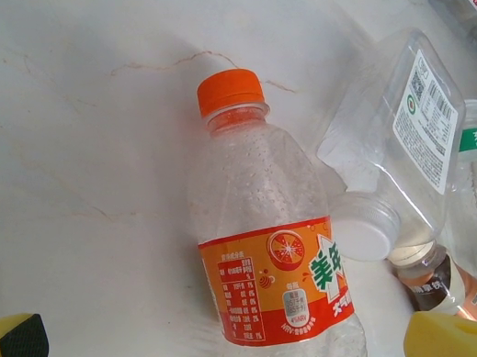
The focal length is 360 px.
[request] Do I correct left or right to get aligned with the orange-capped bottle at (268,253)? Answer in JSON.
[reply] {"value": "right"}
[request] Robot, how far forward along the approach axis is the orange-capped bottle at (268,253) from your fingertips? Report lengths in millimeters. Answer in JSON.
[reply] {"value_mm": 40}
